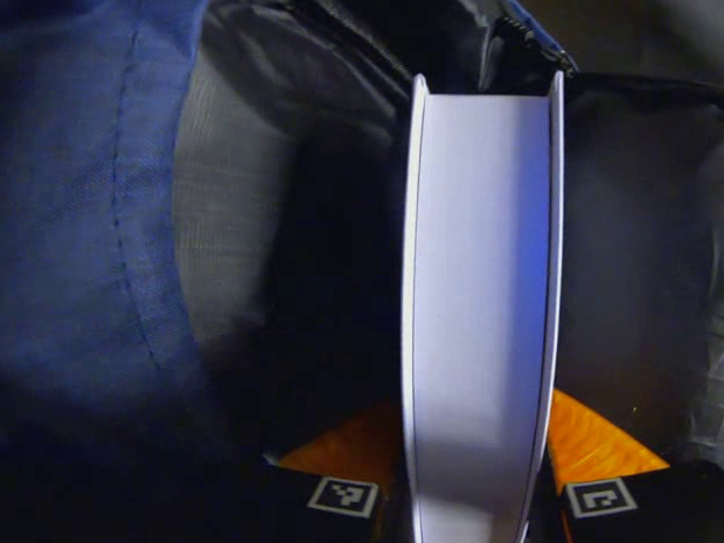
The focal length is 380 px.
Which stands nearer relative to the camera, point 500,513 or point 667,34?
point 500,513

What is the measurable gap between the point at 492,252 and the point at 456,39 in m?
0.105

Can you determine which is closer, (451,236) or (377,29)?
(451,236)

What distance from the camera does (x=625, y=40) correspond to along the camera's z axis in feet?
0.937

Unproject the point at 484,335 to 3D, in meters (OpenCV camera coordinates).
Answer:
(0.028, 0.018, 0.084)

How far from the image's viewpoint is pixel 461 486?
9.1cm

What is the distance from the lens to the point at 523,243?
0.258 ft

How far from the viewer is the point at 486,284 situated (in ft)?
0.270

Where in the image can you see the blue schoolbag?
(63,160)

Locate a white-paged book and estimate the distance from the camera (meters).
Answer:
[478,277], 0.083 meters

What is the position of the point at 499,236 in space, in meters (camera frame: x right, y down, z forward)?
(0.031, -0.009, 0.080)

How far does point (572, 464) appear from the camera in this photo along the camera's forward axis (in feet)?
0.252

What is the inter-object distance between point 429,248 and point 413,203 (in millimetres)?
13

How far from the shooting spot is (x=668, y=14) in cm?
20.2

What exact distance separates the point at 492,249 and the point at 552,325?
0.026 meters

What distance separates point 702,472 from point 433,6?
0.609 feet

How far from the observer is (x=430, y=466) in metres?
0.093

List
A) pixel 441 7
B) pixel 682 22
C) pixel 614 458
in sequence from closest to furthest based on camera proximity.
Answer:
pixel 614 458
pixel 441 7
pixel 682 22

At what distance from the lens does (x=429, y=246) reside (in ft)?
0.282
